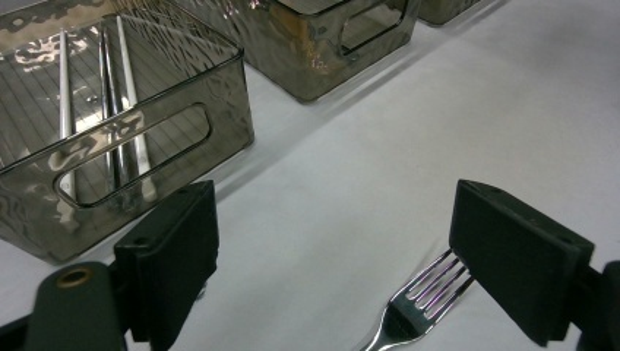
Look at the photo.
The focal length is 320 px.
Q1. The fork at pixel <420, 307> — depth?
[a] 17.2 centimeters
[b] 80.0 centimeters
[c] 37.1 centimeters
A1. [a]

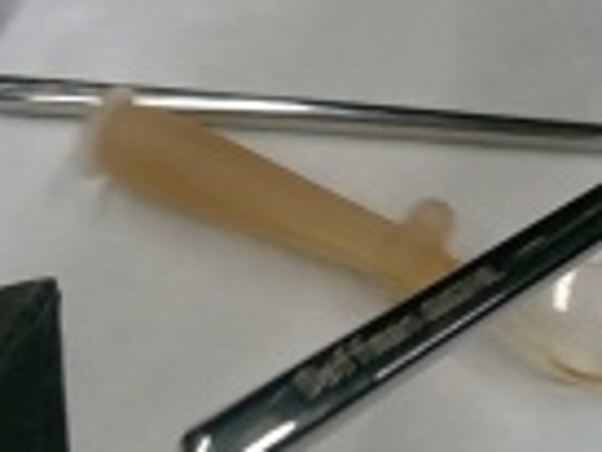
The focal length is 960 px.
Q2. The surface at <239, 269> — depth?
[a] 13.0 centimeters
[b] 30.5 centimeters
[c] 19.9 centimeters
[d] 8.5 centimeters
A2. [c]

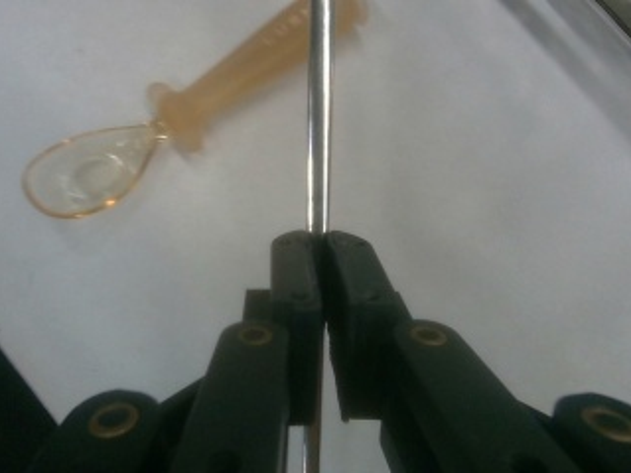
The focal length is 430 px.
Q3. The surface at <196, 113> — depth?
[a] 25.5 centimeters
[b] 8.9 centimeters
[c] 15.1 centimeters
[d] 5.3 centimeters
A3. [c]

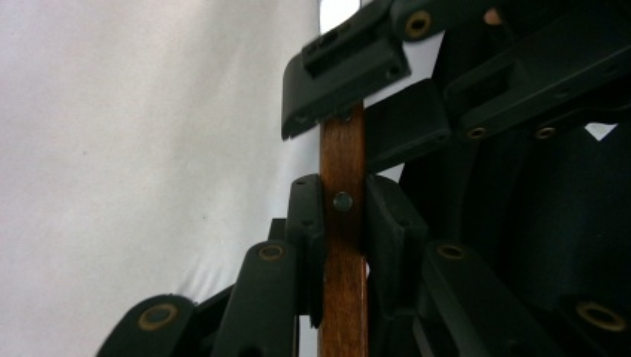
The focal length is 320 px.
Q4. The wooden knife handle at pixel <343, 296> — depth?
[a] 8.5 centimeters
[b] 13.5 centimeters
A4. [a]

